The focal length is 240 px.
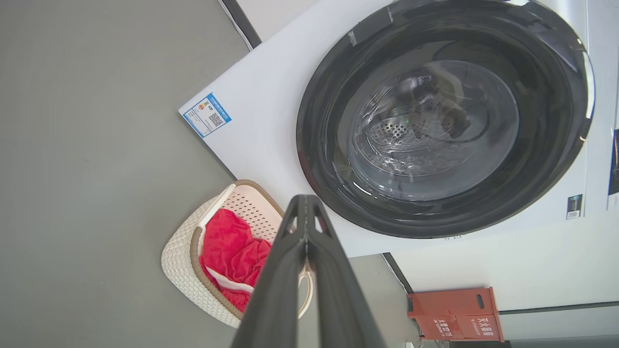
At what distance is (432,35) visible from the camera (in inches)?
13.29

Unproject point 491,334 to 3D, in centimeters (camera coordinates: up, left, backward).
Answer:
(-90.8, -98.2, -119.3)

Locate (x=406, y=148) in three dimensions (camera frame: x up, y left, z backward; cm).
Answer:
(3.6, -21.5, -50.8)

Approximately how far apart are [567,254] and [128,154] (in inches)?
65.91

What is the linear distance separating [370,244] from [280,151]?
370 mm

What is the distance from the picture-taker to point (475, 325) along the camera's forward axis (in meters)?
1.199

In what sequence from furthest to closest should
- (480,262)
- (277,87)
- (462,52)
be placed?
(480,262)
(277,87)
(462,52)

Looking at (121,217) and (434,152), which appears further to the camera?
(434,152)

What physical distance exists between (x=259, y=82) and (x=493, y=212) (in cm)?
54.0

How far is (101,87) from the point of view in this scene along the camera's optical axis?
0.445 metres

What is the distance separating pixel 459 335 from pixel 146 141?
175.9 cm

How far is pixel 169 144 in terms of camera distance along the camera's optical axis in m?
0.523

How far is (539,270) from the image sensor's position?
1.086m

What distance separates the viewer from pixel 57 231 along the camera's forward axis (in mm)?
333

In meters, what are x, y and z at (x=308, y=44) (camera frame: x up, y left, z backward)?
(0.204, -0.001, -0.395)

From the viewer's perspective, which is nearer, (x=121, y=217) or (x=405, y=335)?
(x=121, y=217)

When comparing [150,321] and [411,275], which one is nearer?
[150,321]

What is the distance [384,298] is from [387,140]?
1028 millimetres

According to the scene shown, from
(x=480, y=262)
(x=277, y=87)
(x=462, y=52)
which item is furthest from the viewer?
(x=480, y=262)

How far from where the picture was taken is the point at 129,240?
406 mm

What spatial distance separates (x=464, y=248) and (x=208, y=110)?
1.285 metres

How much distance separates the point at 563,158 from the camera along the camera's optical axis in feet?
1.226

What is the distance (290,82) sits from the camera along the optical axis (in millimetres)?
441
